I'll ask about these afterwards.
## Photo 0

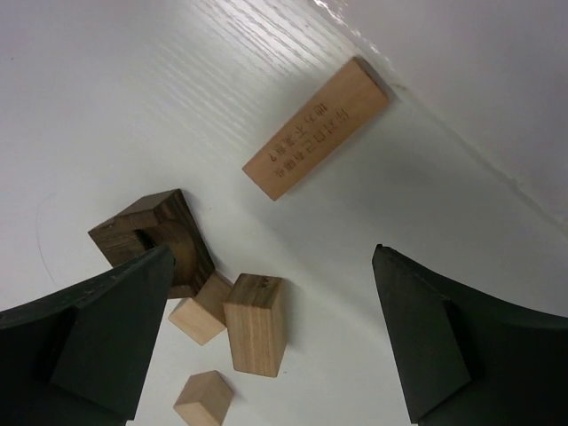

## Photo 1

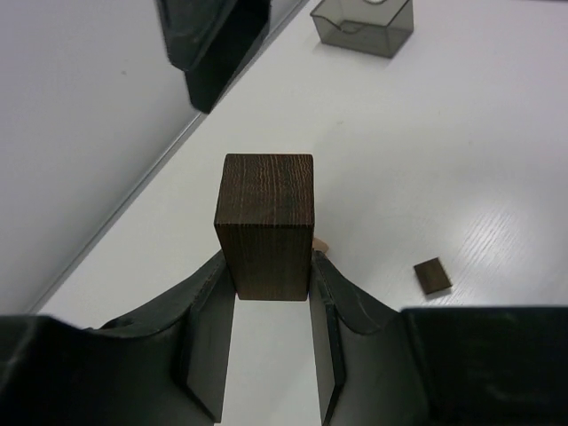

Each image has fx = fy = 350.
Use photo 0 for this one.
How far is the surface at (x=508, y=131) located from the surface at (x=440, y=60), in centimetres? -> It comes to 4.3 cm.
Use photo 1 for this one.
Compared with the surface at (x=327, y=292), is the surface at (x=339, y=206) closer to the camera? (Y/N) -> N
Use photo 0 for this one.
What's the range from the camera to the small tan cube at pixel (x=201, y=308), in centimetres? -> 20.7 cm from the camera.
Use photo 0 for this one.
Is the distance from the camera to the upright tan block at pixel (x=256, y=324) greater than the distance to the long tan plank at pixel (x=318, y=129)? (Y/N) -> Y
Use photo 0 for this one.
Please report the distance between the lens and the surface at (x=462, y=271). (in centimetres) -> It's 18.8 cm away.
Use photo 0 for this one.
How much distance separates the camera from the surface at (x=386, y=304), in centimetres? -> Maybe 13.7 cm.
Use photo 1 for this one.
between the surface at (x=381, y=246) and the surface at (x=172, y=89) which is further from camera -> The surface at (x=172, y=89) is further.
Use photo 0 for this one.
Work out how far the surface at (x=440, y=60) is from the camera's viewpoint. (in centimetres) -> Around 14.3 cm.
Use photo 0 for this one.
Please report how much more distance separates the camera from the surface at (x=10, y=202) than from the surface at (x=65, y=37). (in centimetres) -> Just about 6.7 cm.
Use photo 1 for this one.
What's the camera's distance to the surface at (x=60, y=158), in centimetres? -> Depth: 60.0 cm.
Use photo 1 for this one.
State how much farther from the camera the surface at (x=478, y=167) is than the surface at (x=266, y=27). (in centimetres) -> About 20.9 cm further away.
